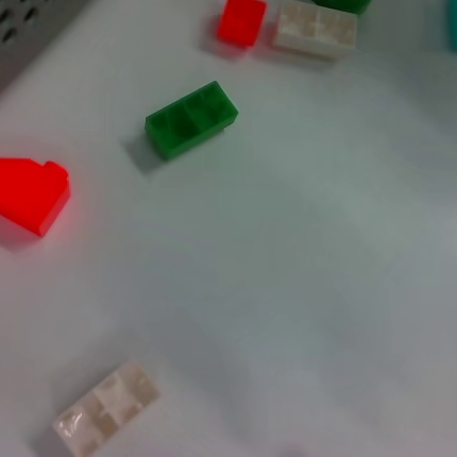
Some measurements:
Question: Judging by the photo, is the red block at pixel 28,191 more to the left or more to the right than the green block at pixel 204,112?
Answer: Left.

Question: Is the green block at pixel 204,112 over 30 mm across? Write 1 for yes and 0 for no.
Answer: 0

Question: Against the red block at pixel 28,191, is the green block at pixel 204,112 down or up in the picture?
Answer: Up.

